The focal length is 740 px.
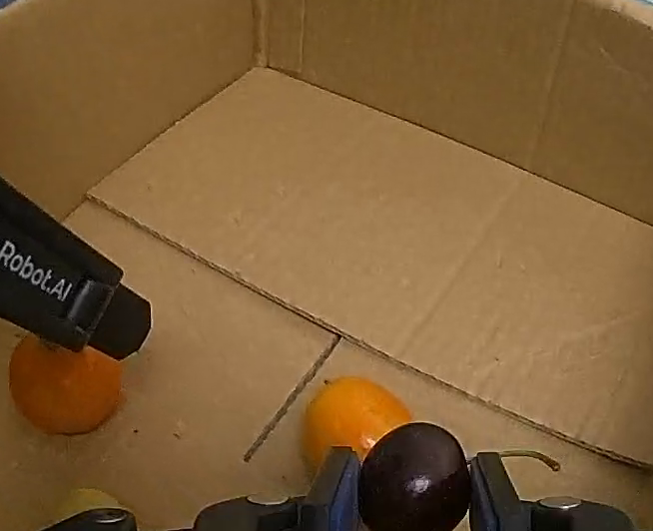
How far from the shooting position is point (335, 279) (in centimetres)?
29.9

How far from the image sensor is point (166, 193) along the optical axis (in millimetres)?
329

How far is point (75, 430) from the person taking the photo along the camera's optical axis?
234mm

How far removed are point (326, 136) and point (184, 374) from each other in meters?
0.15

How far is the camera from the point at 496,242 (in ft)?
1.03

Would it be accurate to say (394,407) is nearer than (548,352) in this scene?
Yes

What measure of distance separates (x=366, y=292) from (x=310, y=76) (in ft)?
0.48

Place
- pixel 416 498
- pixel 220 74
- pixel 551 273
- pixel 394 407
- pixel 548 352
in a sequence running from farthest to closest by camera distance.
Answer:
pixel 220 74
pixel 551 273
pixel 548 352
pixel 394 407
pixel 416 498

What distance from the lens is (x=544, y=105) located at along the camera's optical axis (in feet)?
1.05

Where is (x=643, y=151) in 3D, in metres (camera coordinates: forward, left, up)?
(0.304, -0.137, 0.051)

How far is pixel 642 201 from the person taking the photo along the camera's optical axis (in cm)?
31.9

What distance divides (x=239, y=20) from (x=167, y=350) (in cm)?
18.5

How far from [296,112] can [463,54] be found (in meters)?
0.09

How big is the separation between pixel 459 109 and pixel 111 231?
6.71 inches

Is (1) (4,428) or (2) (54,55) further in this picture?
(2) (54,55)

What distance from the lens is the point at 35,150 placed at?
0.946 ft

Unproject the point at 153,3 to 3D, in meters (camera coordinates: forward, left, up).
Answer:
(0.313, 0.079, 0.116)

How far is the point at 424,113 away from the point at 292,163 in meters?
0.07

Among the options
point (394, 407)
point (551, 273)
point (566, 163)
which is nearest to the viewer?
point (394, 407)

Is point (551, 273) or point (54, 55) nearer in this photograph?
point (54, 55)

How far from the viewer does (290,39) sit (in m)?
0.38

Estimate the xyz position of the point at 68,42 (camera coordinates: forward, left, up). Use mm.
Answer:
(281, 106, 90)

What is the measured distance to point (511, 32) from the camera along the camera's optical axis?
30.8 centimetres
